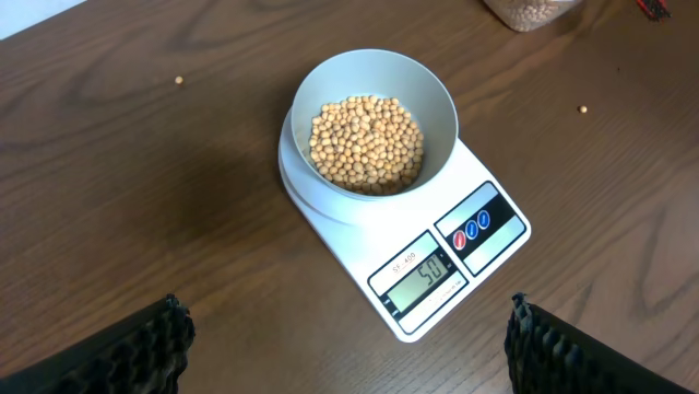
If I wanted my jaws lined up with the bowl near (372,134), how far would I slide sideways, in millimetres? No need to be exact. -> right: 17 millimeters
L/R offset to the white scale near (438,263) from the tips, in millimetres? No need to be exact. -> right: 71 millimeters
